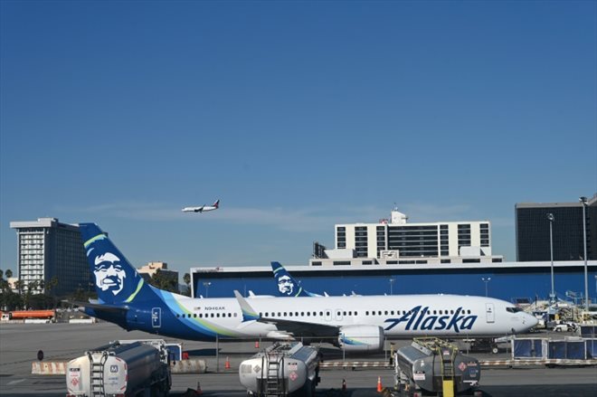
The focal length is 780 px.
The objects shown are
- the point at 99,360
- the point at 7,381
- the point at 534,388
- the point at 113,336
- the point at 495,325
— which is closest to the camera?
the point at 99,360

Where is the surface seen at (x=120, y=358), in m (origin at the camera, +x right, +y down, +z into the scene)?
(-5.23, 4.71, 22.83)

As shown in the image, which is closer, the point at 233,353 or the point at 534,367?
the point at 534,367

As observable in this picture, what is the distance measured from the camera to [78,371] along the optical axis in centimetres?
2245

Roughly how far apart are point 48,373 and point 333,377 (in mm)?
14081

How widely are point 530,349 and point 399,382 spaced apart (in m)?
13.0

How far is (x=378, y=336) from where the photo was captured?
4191 cm

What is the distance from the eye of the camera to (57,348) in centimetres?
5897

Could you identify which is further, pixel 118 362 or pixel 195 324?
pixel 195 324

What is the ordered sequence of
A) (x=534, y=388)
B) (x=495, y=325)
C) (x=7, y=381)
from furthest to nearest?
(x=495, y=325) → (x=7, y=381) → (x=534, y=388)

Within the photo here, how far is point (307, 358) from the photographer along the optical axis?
2534cm

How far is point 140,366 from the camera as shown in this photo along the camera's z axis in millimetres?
24125

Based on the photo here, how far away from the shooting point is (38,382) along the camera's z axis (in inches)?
1351

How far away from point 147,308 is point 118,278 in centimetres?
248

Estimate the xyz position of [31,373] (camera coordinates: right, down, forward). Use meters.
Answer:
(-13.40, 8.76, 38.91)

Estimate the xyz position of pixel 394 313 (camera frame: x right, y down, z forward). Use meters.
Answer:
(5.55, 6.62, 44.72)

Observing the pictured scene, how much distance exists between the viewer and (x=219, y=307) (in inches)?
1826

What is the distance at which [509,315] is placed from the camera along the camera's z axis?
146ft

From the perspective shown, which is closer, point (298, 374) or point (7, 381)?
point (298, 374)

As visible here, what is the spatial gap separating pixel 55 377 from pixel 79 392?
603 inches

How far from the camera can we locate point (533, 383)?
30.3 metres

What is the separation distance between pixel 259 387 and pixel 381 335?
63.6ft

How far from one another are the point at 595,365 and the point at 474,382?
16.0 meters
